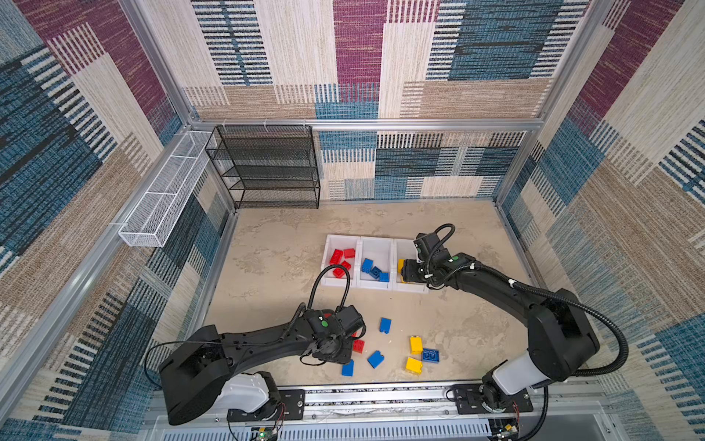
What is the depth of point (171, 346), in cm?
85.3
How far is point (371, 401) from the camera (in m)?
0.767
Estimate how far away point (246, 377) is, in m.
0.589
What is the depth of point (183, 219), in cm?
92.3
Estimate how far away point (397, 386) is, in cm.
78.3
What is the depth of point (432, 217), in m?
1.176
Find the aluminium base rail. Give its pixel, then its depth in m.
(364, 412), 0.742 m
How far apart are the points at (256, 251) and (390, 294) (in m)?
0.535
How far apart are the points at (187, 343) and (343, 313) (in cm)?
32.2
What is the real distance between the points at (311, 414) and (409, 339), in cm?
33.7
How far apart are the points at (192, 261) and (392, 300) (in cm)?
70.4
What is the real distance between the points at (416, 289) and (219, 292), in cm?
68.1
